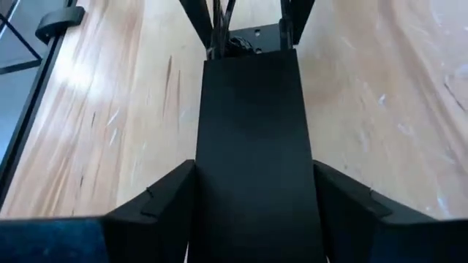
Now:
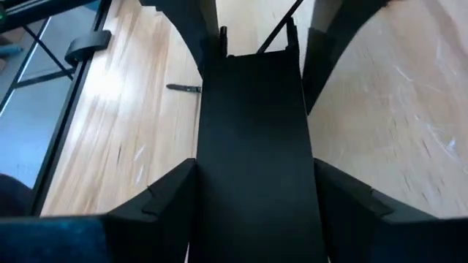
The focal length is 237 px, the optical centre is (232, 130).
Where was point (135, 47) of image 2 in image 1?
[109, 23]
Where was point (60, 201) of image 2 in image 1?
[33, 166]
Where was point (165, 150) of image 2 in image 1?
[138, 114]
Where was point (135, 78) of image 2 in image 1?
[109, 51]
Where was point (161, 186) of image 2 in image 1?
on the gripper
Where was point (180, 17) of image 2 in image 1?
moved
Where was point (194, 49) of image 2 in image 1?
moved
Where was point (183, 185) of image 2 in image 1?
on the gripper
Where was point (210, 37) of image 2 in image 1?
moved
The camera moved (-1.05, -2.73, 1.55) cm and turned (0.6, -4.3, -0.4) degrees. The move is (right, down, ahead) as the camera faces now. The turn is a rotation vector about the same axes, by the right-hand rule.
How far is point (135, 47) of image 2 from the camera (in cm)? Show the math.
In image 1: (109, 23)
Lens distortion: small
Without the rotation = (109, 23) rotated by (-0.6, 4.3, 0.4) degrees = (132, 29)
Parallax in y = 29 - 47 = -18 px
Pixels from centre = 29 - 130 = -101 px
Depth = (focal length * move down - pixels from centre * move ahead) / parallax = (237 * (-2.73) - (-101) * 1.55) / (-18) = (-647.01 - (-156.55)) / (-18) = -490.46 / (-18) = 27.2 cm
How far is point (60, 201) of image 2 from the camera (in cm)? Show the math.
In image 1: (33, 166)
Lens distortion: small
Without the rotation = (33, 166) rotated by (-0.6, 4.3, 0.4) degrees = (61, 165)
Parallax in y = 165 - 201 = -36 px
Pixels from centre = 165 - 130 = 35 px
Depth = (focal length * move down - pixels from centre * move ahead) / parallax = (237 * (-2.73) - 35 * 1.55) / (-36) = (-647.01 - 54.25) / (-36) = -701.26 / (-36) = 19.5 cm
